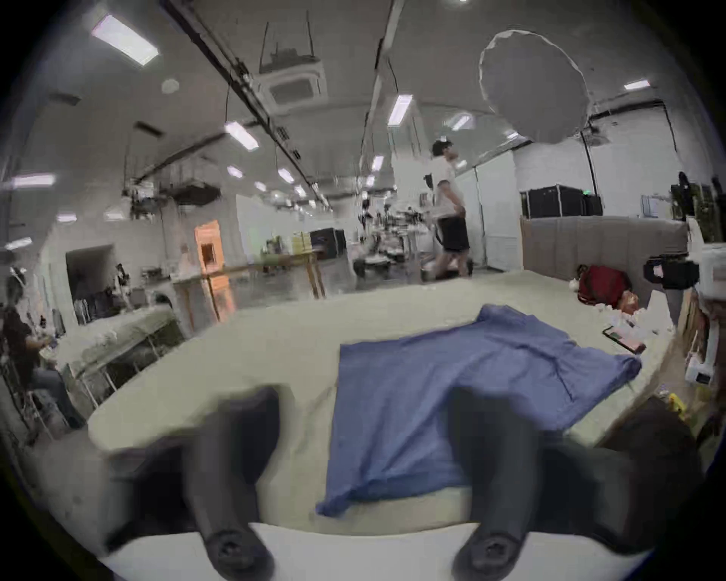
How long would a straight line from pixel [495, 271] to pixel [426, 139] be, in meters? Reply in plain English. Roughly 4.784 metres in a straight line.
the depth at pixel [438, 367], in meters? Reply in plain English. Its depth is about 0.463 metres.
Pixel [228, 234] is how far from the camera, in meters? Reply in plain English. Its depth is about 6.192 metres.
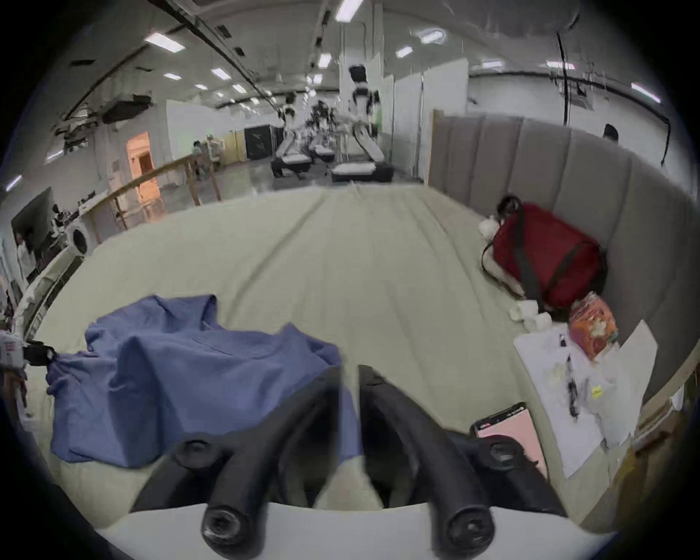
How long would a straight line from pixel [306, 114] to pixel [350, 380] be, in meters? Reply in plain English. Roughly 3.967 metres in a straight line.
the depth at pixel [230, 338], in meters? Reply in plain English. Its depth is about 0.213 metres.
Pixel [260, 282] is how far from the camera, in meters? Reply in plain English. Its depth is about 0.324 metres.
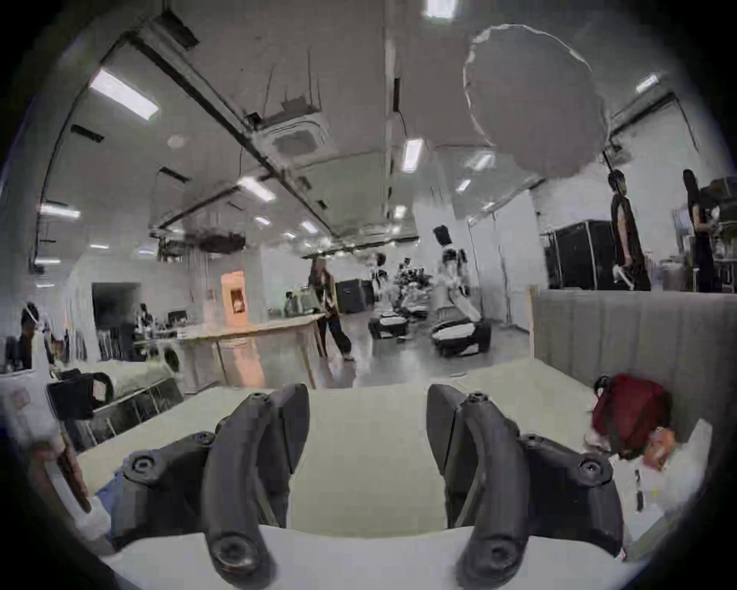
How long would a straight line from pixel [265, 188] to pixel [255, 289] be, in meters? Reply in plain English. Roughly 3.908 metres in a straight line.
the depth at pixel [246, 379], in meters? Reply in plain English. Its depth is about 2.686 metres.
Pixel [425, 480] is how far from the camera, in meters? Reply in plain English. Its depth is about 0.395 metres.
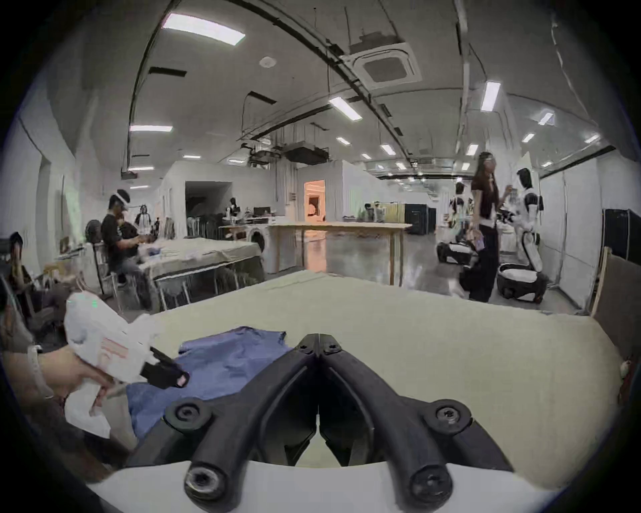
How long would a straight line from pixel [198, 228] to pixel [169, 216] be, in meters? Reply in plain English. Roughly 1.353 metres in a straight line.
the depth at pixel [270, 198], in meters? Reply in plain English. Its depth is about 7.902 metres.
Pixel [198, 228] is how far from the camera, in meters? Reply in plain English. Its depth is about 5.898 metres.
